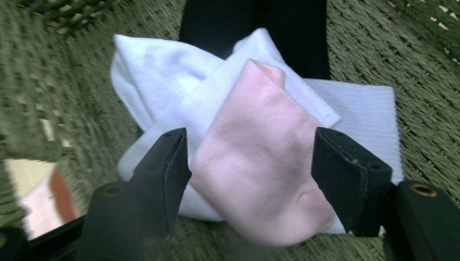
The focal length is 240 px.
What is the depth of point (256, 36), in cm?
15.9
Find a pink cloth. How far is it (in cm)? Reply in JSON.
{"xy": [253, 181], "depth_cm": 13.5}
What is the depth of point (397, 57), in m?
0.175
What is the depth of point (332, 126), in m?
0.134
